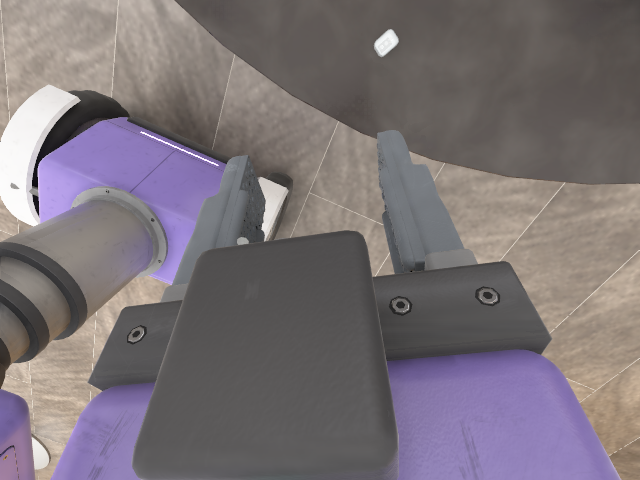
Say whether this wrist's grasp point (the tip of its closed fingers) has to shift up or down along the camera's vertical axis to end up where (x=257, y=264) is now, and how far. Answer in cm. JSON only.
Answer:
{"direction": "down", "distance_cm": 3.8}

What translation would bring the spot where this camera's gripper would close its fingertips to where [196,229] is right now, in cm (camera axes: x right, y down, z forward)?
(-4.3, 3.0, -3.9)

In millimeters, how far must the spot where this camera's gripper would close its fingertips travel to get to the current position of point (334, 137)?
746

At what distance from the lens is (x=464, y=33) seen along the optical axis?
0.249m

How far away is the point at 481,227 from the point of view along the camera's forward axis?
922 millimetres

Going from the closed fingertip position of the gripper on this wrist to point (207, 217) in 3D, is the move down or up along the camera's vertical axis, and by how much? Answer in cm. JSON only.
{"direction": "down", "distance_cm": 2.5}

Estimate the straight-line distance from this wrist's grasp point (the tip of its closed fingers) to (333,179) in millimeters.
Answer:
773

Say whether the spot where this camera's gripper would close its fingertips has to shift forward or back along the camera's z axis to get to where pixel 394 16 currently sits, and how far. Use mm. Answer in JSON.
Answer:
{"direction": "forward", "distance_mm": 95}

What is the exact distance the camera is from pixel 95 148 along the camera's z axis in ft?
2.132

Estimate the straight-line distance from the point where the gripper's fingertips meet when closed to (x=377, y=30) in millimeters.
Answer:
173

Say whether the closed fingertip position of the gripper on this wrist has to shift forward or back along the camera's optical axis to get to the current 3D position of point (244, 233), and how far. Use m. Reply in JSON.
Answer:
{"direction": "back", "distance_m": 0.026}

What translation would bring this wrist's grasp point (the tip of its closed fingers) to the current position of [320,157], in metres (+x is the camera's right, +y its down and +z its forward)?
(0.003, -0.193, 0.735)

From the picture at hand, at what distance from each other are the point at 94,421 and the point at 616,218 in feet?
3.801

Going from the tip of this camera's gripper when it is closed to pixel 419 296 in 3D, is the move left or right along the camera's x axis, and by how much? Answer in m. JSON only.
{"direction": "right", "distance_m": 0.023}

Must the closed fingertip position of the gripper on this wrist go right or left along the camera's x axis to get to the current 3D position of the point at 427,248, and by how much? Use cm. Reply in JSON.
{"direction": "right", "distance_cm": 3.2}

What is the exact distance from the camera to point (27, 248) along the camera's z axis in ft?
1.419

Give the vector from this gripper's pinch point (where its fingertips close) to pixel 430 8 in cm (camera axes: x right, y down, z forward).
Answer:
(8.5, -14.2, 9.0)

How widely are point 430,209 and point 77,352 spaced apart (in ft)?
5.905

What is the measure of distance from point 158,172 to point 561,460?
0.737m

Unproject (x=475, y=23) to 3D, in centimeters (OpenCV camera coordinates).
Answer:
(11.8, -16.4, 24.5)
